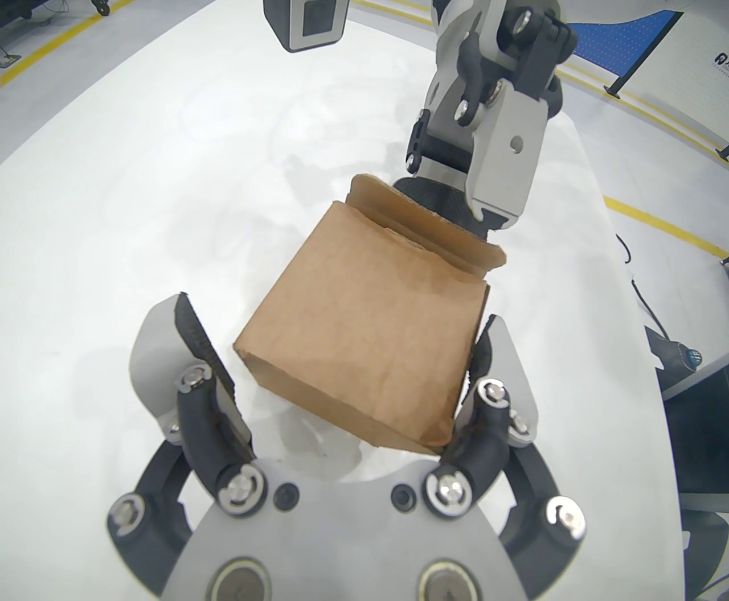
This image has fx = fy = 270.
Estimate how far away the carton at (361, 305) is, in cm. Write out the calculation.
Real span ≈ 8.0 cm
Edges: (288, 264), (468, 366)
Apparent span = √((468 − 288)² + (366 − 264)²) = 207 px
Distance = focal length × real span ÷ apparent span = 270 × 8.0 ÷ 207 = 10.4 cm
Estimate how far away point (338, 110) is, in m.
0.291
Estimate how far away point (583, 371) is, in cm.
21.4
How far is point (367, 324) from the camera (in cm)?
10.2
